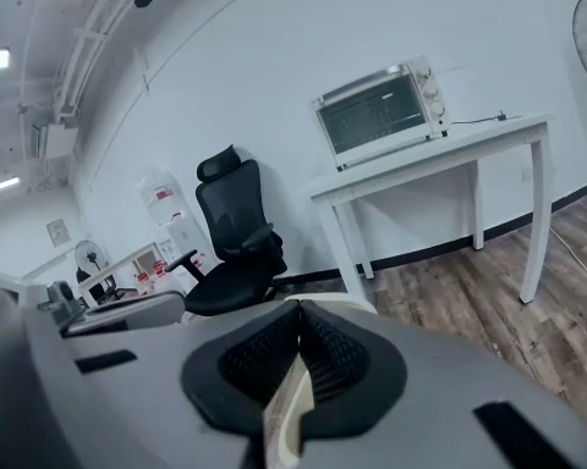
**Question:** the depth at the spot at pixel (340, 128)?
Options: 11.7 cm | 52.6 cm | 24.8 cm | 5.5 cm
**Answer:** 52.6 cm

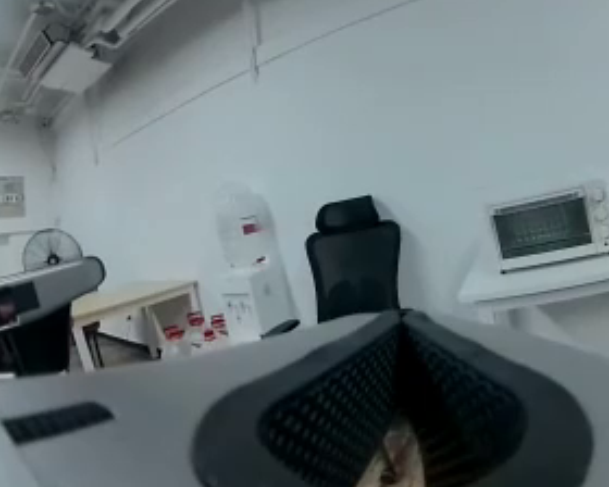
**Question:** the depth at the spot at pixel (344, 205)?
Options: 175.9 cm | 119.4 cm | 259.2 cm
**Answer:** 175.9 cm

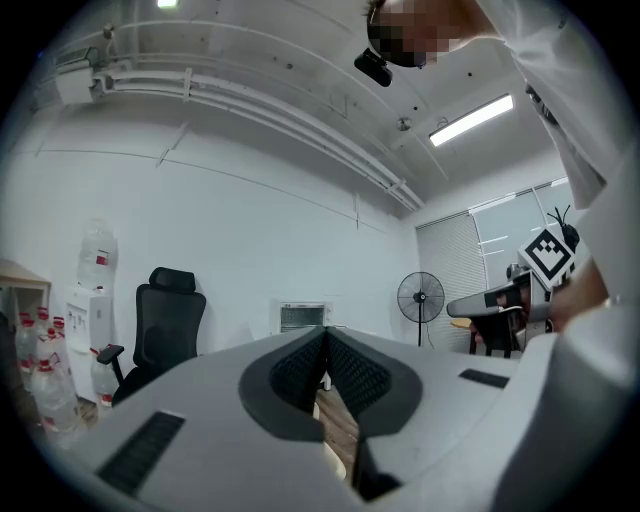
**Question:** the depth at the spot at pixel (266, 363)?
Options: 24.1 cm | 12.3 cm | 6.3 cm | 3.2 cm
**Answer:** 6.3 cm

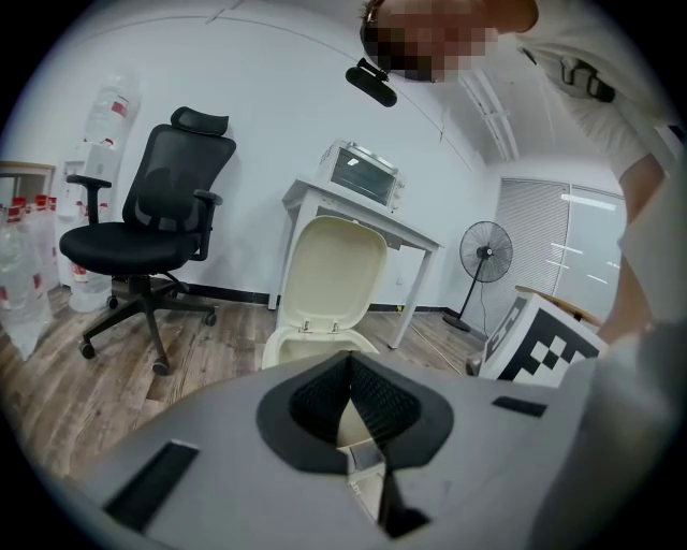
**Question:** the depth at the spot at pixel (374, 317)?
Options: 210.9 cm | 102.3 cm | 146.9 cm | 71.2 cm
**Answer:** 146.9 cm

